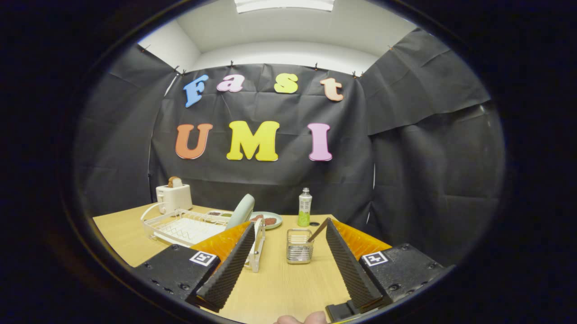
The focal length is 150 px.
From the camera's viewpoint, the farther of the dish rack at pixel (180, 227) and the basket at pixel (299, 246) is the dish rack.
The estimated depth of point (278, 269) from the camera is 281 millimetres.
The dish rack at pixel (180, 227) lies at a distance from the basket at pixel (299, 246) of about 492 millimetres.
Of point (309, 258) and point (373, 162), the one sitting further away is point (373, 162).
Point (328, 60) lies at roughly 1073 millimetres from the camera.
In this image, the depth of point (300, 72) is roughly 1045 millimetres.
